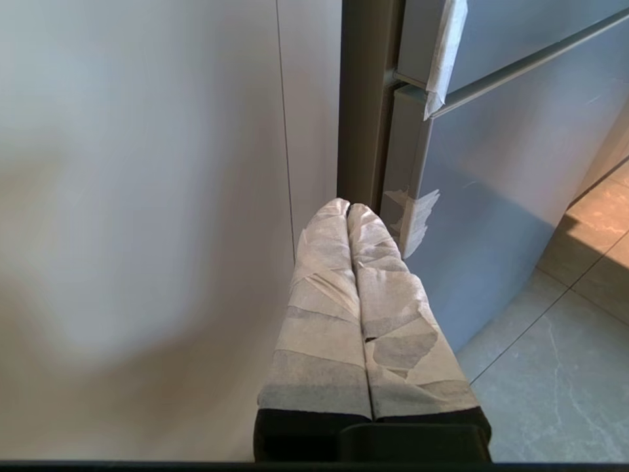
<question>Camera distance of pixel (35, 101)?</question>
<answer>25cm</answer>
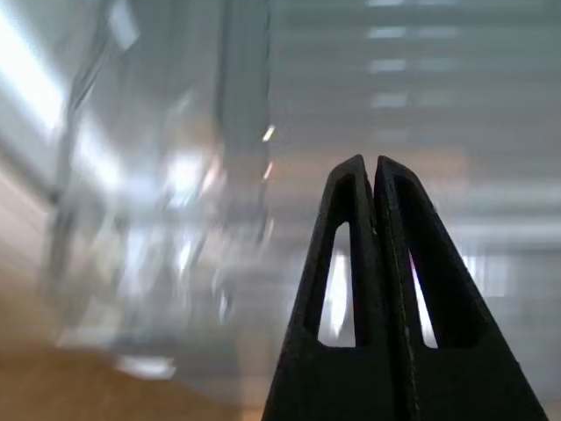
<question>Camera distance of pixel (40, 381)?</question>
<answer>113cm</answer>
